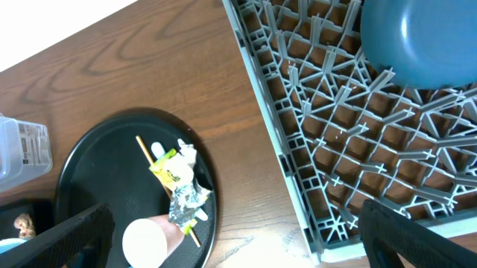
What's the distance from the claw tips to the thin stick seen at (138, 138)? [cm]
42.8 cm.
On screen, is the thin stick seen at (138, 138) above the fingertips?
Yes.
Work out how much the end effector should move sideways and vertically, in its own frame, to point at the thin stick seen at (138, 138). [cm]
19.6 cm to the left / 13.6 cm down.
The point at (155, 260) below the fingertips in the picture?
Yes.
